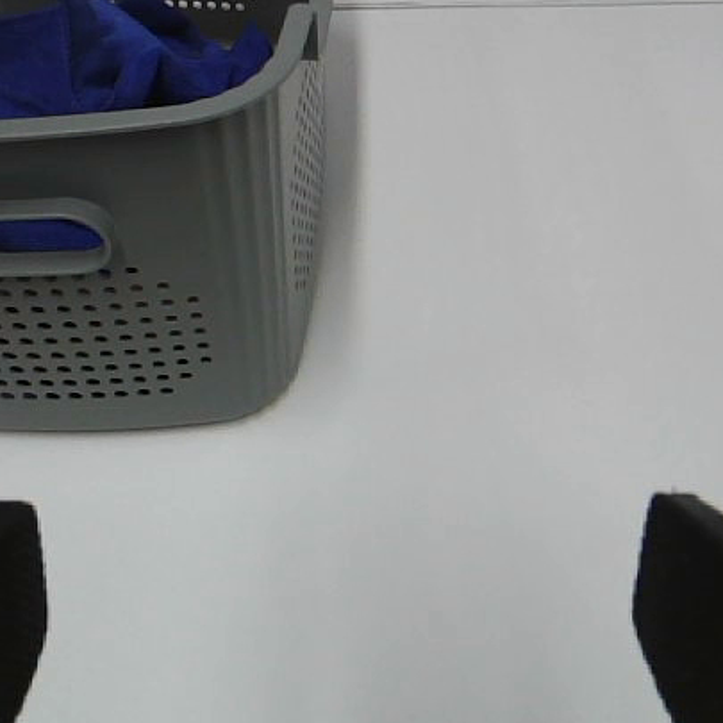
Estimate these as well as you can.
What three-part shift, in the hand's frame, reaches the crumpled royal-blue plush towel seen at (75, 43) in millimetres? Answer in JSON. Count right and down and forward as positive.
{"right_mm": -126, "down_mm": -49, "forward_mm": 363}

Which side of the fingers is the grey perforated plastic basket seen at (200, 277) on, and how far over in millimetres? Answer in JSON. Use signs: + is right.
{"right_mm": -51}

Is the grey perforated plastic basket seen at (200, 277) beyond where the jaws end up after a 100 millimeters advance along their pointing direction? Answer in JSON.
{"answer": true}

